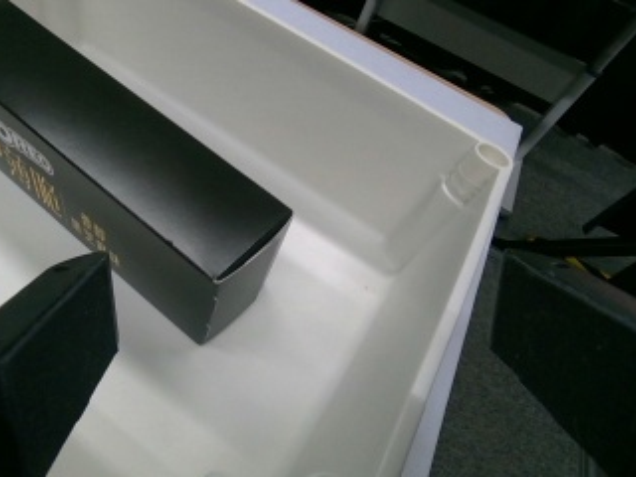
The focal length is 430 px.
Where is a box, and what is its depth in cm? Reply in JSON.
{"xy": [104, 169], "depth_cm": 16.2}
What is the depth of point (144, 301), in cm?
19.5
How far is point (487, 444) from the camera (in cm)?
93.3
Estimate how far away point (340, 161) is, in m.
0.244
